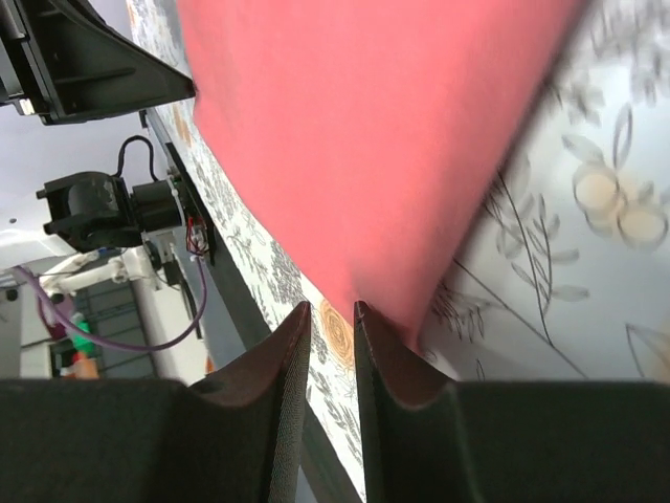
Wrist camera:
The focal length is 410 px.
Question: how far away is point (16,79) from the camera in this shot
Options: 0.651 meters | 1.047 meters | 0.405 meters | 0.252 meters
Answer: 0.252 meters

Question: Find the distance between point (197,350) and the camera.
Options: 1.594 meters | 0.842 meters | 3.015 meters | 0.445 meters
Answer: 3.015 meters

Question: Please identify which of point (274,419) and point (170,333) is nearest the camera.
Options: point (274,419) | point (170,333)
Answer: point (274,419)

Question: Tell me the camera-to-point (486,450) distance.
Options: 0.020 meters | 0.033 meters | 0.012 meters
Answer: 0.033 meters

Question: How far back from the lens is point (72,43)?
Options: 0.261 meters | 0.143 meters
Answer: 0.261 meters

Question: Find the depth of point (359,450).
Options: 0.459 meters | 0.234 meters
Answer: 0.234 meters

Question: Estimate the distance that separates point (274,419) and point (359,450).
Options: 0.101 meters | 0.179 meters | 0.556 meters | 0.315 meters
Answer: 0.179 meters

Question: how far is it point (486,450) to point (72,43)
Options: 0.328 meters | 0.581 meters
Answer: 0.328 meters

